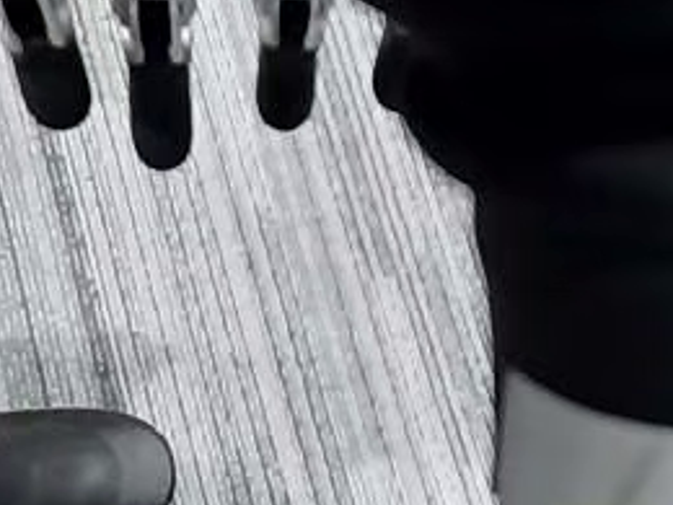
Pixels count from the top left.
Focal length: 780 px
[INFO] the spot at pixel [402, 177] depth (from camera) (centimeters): 47
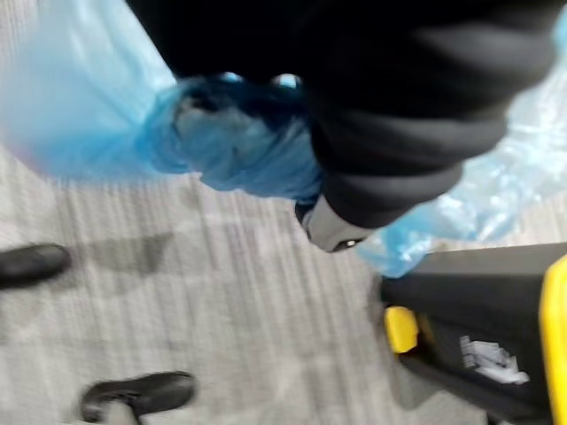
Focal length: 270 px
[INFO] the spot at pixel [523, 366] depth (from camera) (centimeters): 46
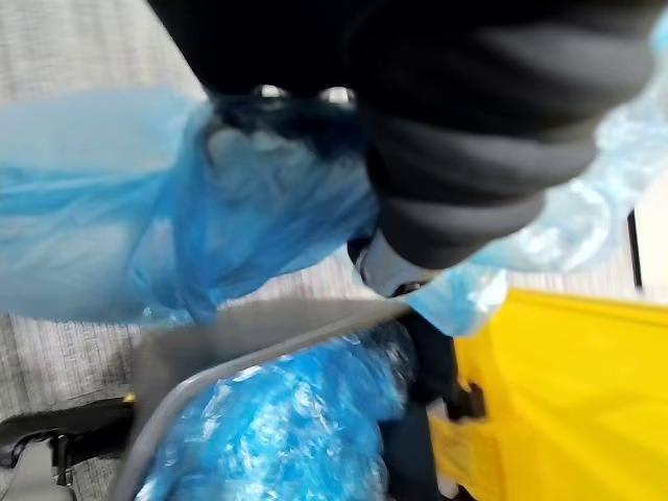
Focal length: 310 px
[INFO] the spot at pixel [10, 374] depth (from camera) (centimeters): 40
